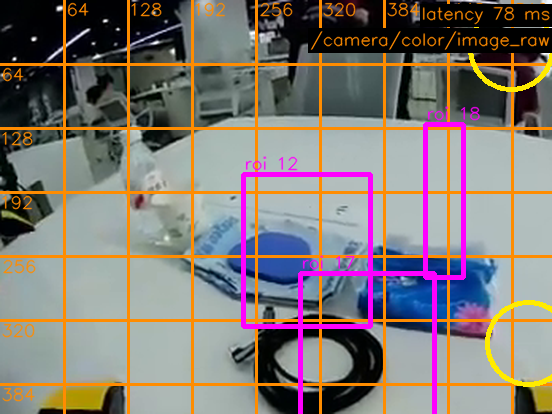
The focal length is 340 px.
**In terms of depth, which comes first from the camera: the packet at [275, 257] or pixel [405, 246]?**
pixel [405, 246]

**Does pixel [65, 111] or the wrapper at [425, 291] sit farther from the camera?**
pixel [65, 111]

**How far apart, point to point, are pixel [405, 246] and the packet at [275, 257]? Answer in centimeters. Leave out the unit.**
15.5

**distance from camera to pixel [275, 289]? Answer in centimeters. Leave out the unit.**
35.9

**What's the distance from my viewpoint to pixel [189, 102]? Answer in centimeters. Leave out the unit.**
377.3

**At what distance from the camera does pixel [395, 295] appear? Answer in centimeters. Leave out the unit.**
29.1

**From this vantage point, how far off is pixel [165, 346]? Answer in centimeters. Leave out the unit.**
31.3

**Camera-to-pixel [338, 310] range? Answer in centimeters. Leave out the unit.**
32.3

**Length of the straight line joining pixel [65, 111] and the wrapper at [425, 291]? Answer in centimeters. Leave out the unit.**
672.2

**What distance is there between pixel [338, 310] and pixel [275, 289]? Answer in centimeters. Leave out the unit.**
7.5

